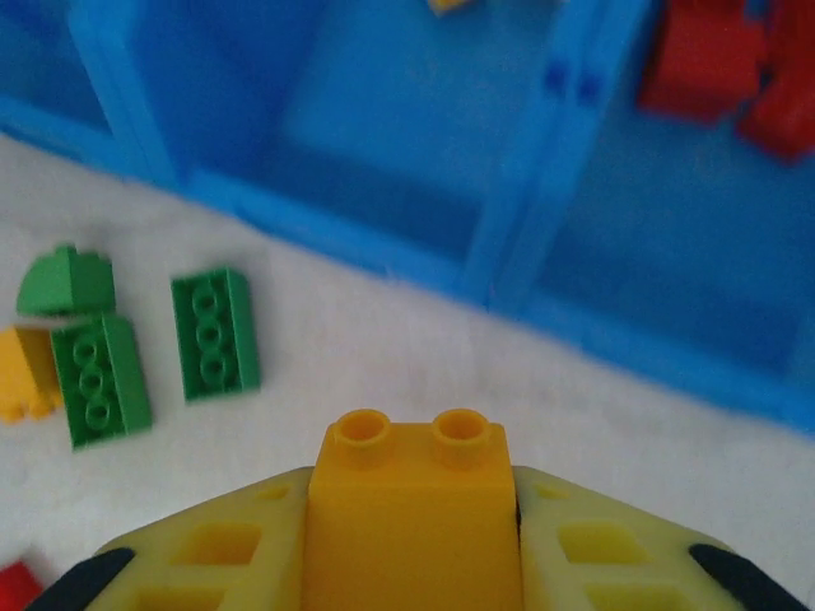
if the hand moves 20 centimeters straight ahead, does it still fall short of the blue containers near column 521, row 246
no
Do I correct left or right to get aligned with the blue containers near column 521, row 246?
Right, no doubt.
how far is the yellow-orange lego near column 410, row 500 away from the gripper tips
Estimated at 0.7 inches.
